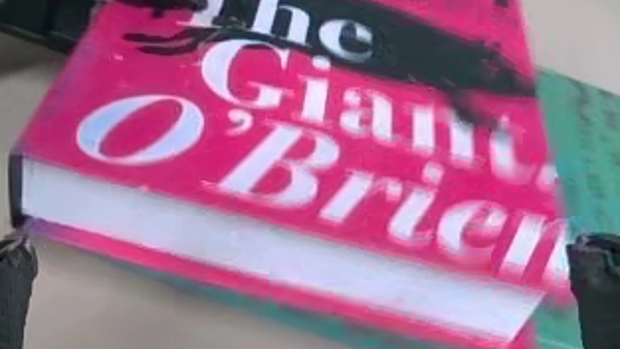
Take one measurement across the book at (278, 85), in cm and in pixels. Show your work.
Physical span ≈ 16.3 cm
Opposite edges: (86, 33), (549, 160)
Apparent span = √((549 - 86)² + (160 - 33)²) = 480 px
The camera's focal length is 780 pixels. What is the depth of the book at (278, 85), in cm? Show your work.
Depth = focal length · physical span / apparent span = 780 · 16.3 / 480 = 26.5 cm
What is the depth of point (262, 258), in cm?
23.4
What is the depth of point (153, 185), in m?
0.222
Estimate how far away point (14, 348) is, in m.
0.097
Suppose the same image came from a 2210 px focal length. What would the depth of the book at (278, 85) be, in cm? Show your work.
Depth = focal length · physical span / apparent span = 2210 · 16.3 / 480 = 75.0 cm
